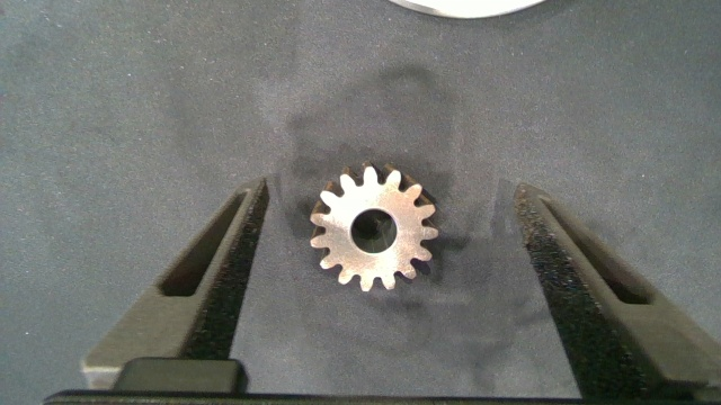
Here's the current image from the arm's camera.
[request] Can you measure point x=77, y=372 to point x=35, y=89, in m?
[reply] 0.114 meters.
[request] How far is point x=35, y=89 from me, looking through this camera, in m?
[reply] 0.129 meters.
[request] Based on this photo, what's the distance between point x=577, y=171 and point x=26, y=205, in m?
[reply] 0.213 meters.
[request] From where this photo was taken, how far away is point x=160, y=196, in m?
[reply] 0.139 meters.
